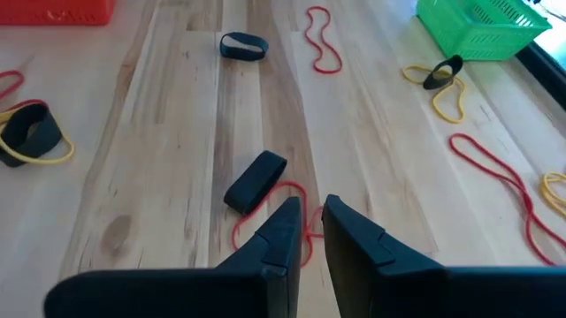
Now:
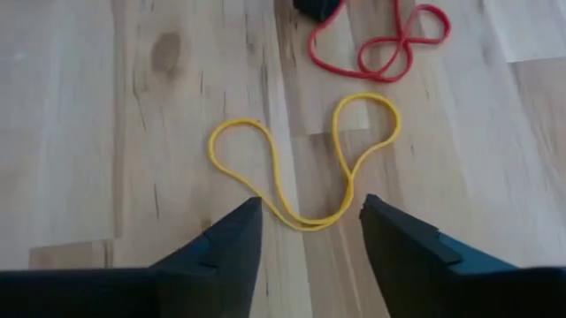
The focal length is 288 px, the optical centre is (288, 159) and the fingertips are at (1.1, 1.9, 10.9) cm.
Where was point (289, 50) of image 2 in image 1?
[217, 237]
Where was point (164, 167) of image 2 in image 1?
out of view
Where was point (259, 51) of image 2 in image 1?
[193, 237]
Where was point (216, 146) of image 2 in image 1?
out of view
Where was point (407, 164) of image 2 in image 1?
out of view
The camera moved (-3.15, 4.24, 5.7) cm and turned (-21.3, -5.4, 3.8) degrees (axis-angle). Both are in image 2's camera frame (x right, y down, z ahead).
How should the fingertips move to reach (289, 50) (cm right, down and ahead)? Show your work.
Same point in image 1: (217, 237)
Lens distortion: small
With the camera's turn undone = (217, 237) rotated by (21.3, 5.4, -3.8) degrees = (249, 131)
Parallax in y = 131 − 50 = 81 px
Pixels from centre = 131 − 159 = -28 px
Depth = (focal length × move down − pixels from centre × move ahead) ÷ parallax = (288 × 4.24 − (-28) × 5.7) ÷ 81 = (1221.12 − (-159.6)) ÷ 81 = 1380.72 ÷ 81 = 17.0 cm
Right of the camera = (x − centre x) × depth ÷ focal length = (289 − 288) × 17.0 ÷ 288 = 0.1 cm
Down from the camera = (y − centre y) × depth ÷ focal length = (50 − 159) × 17.0 ÷ 288 = -6.4 cm
From the fingertips = (right, down, depth) − fingertips = (0.1, -6.4, 17.0) − (1.1, 1.9, 10.9) = (-1.0, -8.3, 6.1) cm
Between the fingers? no
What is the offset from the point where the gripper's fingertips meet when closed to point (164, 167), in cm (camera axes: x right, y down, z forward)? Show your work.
Same point in image 1: out of view, so can't triangulate
Depth by eye ≈ 14.9 cm
Right of the camera = (x − centre x) × depth ÷ focal length = (164 − 288) × 14.9 ÷ 288 = -6.4 cm
Down from the camera = (y − centre y) × depth ÷ focal length = (167 − 159) × 14.9 ÷ 288 = 0.4 cm
From the fingertips = (right, down, depth) − fingertips = (-6.4, 0.4, 14.9) − (1.1, 1.9, 10.9) = (-7.5, -1.5, 4.0) cm
Between the fingers? no
